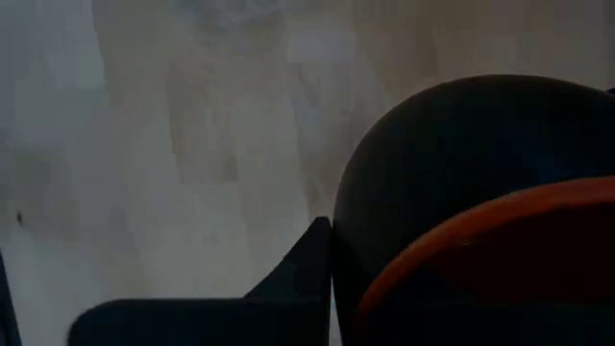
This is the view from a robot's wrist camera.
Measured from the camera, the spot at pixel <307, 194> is 20.3 cm away.
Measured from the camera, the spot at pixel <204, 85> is 20.5 cm away.
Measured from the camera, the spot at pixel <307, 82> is 19.7 cm away.
